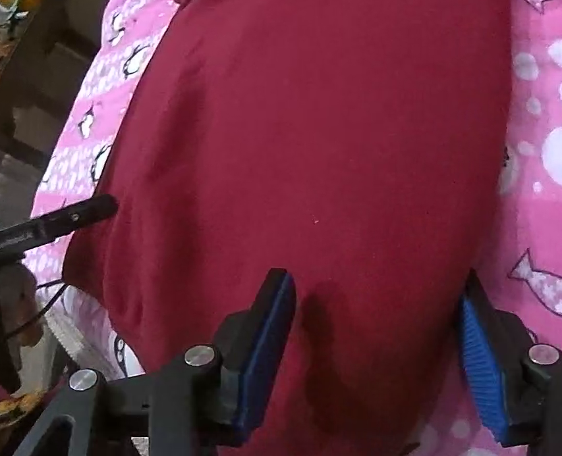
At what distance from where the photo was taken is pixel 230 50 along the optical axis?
24.7cm

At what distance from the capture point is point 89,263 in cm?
30.6

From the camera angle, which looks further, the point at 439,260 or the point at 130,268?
the point at 130,268

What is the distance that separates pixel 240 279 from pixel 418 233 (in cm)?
8.5

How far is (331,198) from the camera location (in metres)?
0.149

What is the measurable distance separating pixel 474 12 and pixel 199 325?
177 mm

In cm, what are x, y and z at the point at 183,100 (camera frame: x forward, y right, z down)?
(26.0, -6.8, -8.3)

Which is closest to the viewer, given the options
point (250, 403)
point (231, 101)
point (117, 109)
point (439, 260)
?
point (250, 403)

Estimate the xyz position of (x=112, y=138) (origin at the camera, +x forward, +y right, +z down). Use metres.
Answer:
(0.411, -0.189, -0.090)

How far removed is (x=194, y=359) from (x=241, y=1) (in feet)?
0.865

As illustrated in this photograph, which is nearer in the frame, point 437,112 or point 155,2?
point 437,112

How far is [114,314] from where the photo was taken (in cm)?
22.5

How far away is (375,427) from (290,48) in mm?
181

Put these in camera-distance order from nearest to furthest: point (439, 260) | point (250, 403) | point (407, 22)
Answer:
point (250, 403)
point (439, 260)
point (407, 22)

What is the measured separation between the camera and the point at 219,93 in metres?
0.237

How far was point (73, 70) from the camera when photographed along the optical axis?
7.392 ft

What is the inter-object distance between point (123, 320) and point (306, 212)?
0.135 m

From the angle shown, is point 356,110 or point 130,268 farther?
point 130,268

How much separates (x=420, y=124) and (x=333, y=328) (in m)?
0.074

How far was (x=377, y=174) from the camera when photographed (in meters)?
0.137

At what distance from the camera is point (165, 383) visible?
0.258 feet

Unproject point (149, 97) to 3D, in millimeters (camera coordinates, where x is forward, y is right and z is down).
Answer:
(339, -123, -112)

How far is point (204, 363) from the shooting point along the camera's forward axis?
0.084m
